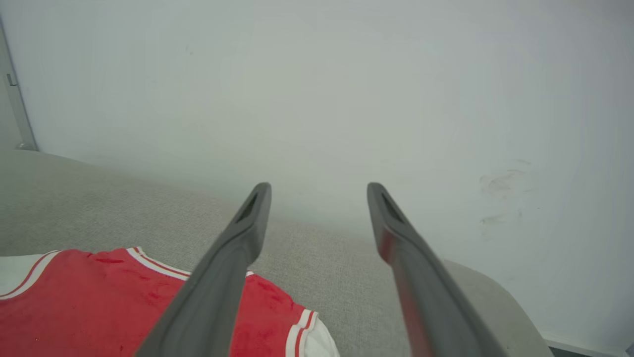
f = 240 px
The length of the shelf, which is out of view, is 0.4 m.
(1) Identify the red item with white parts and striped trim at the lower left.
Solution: It appears to be a red and white garment, such as a shirt.
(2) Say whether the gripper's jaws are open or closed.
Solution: The gripper's jaws are open.
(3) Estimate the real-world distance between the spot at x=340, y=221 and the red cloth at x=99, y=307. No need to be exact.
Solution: 0.50 m
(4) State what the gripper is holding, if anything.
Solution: Nothing
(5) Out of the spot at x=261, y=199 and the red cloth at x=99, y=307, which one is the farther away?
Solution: The red cloth at x=99, y=307
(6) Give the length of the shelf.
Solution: The shelf is 0.4 m long.
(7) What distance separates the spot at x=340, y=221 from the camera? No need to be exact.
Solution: 0.64 m
